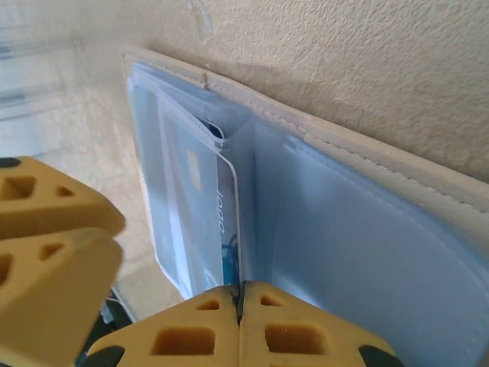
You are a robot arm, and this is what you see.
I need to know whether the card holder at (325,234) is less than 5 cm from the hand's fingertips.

yes

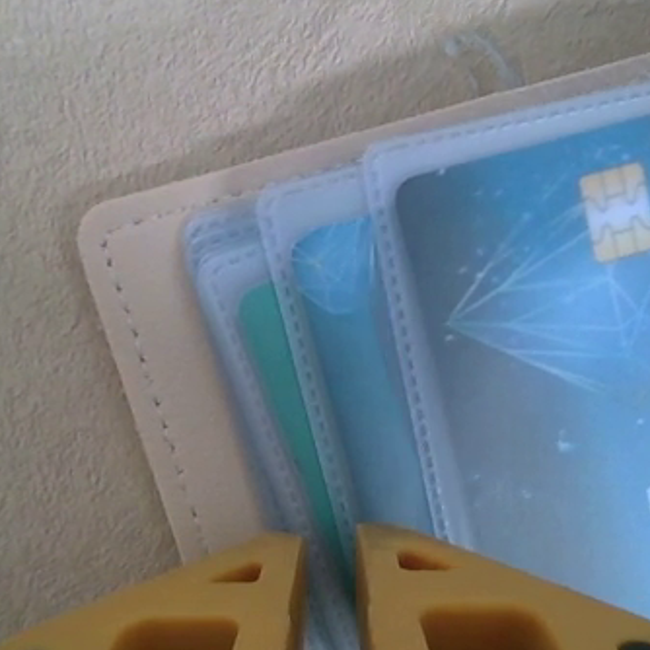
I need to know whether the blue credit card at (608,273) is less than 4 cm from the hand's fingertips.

no

